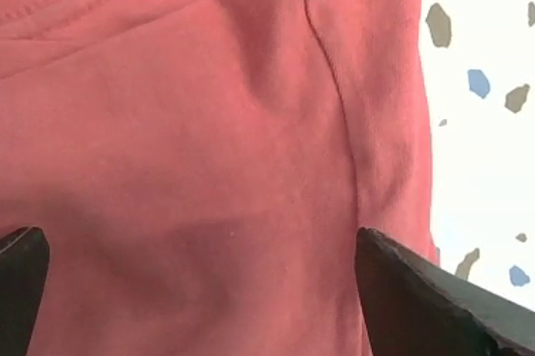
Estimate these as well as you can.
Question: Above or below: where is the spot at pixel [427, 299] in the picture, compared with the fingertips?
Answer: Below.

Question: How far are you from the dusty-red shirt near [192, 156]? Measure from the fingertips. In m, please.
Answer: Approximately 0.035 meters.

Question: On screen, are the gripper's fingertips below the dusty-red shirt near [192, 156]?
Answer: Yes.

